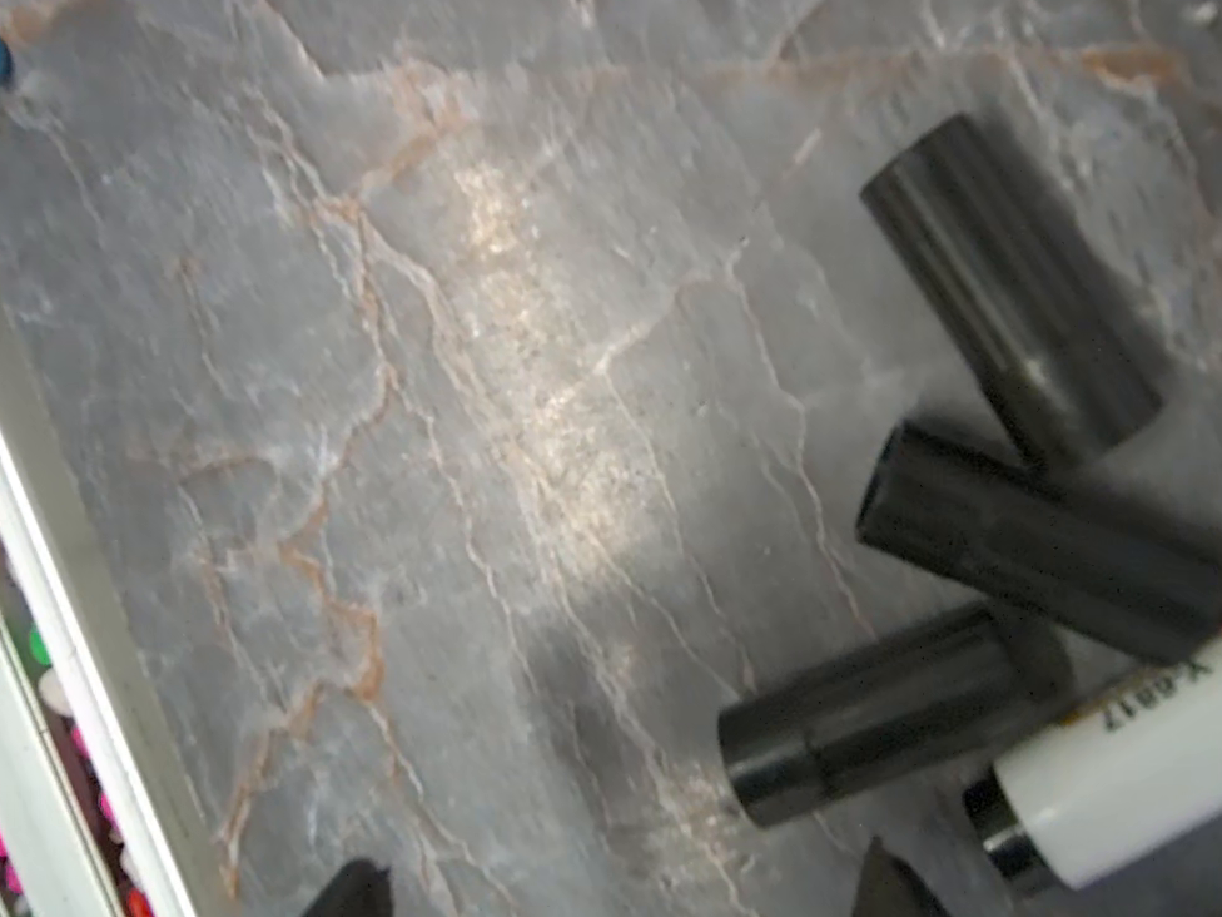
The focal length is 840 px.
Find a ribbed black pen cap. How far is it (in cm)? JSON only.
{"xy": [953, 201], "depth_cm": 8.2}
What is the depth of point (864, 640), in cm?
10.3
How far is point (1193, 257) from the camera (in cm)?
8.7
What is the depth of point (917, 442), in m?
0.089
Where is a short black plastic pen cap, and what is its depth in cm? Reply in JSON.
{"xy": [953, 687], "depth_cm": 9.1}
